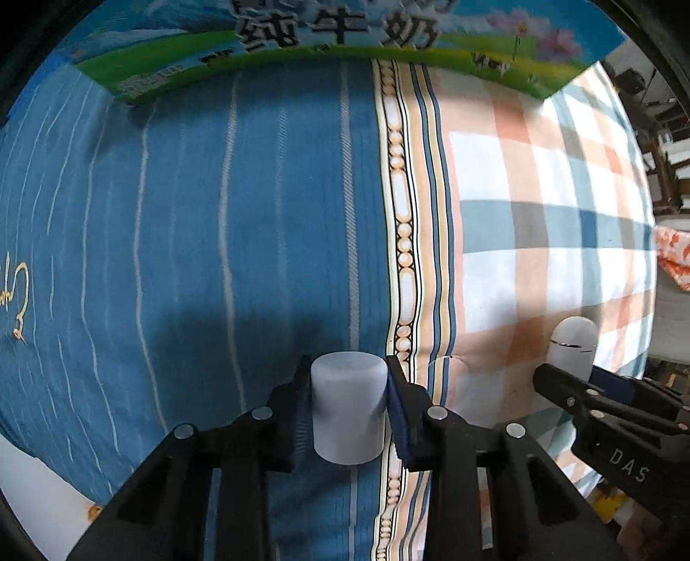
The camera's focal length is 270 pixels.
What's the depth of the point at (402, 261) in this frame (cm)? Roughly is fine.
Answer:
11 cm
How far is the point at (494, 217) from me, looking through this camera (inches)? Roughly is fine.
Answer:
4 in
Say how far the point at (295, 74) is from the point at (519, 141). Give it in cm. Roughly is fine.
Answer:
13 cm
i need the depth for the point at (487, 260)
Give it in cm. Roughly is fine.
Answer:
12 cm
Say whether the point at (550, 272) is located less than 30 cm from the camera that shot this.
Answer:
yes
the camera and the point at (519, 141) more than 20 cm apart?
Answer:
no
